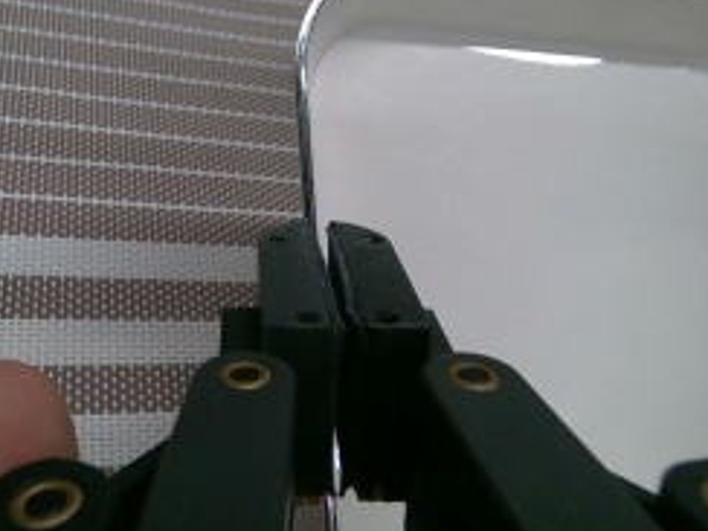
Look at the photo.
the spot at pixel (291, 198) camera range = 192 millimeters
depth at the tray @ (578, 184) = 183 millimeters
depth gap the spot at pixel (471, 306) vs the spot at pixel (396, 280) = 70 millimeters
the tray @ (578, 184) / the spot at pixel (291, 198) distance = 81 millimeters
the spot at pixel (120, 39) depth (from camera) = 195 millimeters
